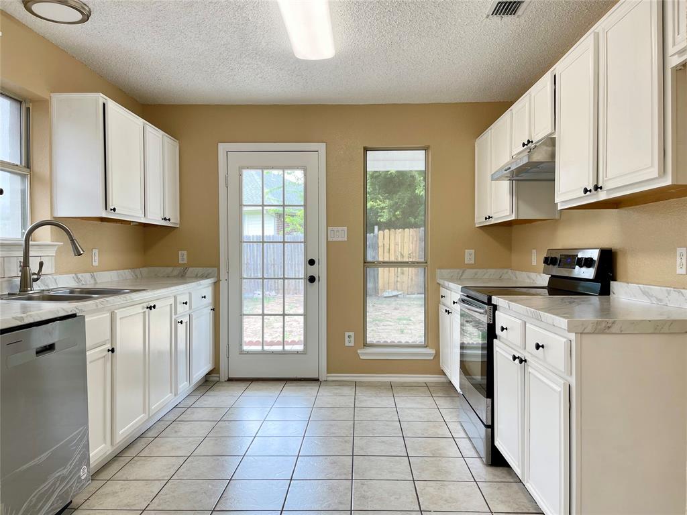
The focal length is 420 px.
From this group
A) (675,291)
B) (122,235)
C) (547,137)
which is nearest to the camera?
(675,291)

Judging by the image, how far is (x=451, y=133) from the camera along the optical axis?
3.80 m

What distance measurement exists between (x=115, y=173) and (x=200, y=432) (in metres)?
1.80

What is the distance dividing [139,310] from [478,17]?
2608mm

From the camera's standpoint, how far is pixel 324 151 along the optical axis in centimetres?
382

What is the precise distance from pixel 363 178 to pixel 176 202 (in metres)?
1.71

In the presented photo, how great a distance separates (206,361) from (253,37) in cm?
258

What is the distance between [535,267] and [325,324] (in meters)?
1.83

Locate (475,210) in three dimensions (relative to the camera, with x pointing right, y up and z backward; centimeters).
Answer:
(118, 42, -379)

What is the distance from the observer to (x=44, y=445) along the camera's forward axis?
66.7 inches

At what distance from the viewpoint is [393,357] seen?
3.82 m

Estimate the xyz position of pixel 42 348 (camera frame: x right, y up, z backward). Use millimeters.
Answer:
(-1211, -366, -1707)

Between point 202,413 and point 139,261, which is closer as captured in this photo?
point 202,413

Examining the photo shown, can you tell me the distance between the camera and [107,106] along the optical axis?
8.98 ft

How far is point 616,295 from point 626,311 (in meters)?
0.65

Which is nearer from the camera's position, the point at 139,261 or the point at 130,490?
the point at 130,490

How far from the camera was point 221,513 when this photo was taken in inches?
74.2

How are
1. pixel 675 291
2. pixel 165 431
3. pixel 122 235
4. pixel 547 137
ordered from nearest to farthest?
pixel 675 291, pixel 547 137, pixel 165 431, pixel 122 235

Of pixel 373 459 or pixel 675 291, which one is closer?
pixel 675 291

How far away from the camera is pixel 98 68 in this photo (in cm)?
307

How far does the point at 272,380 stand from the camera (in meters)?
3.85

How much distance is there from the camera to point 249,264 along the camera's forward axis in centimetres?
387

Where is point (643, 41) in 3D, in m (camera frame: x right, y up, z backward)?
(1.10, 0.80, -1.56)
